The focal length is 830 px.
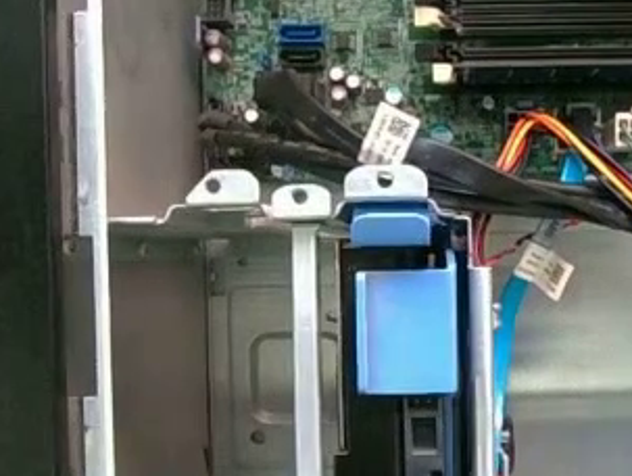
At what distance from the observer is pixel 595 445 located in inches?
12.47

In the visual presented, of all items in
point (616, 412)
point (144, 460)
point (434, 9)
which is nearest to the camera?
point (144, 460)

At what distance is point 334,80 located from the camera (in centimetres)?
31.2

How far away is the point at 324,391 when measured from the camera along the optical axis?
0.181 m

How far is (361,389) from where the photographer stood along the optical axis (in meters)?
0.173

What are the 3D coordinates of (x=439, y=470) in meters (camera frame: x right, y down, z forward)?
(0.027, 0.051, 0.177)

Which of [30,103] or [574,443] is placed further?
[574,443]

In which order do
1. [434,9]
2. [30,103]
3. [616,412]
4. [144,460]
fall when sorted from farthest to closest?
[616,412], [434,9], [144,460], [30,103]

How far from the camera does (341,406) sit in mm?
178

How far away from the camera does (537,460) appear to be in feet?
1.050

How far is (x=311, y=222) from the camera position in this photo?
17.8 centimetres

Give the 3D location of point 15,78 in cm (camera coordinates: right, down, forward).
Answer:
(-5.6, -3.0, 16.7)

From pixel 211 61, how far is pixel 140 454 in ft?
0.477

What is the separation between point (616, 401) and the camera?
316 mm

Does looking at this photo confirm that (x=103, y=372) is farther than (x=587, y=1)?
No

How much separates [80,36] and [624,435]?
0.251 meters

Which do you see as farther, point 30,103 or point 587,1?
point 587,1

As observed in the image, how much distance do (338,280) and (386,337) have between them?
0.054ft

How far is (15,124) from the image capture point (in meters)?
0.167

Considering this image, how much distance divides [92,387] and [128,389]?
0.235 ft

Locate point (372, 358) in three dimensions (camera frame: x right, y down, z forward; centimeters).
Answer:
(1.2, 2.5, 17.3)

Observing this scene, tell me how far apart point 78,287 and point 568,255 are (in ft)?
0.690

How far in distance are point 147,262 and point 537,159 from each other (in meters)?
0.143
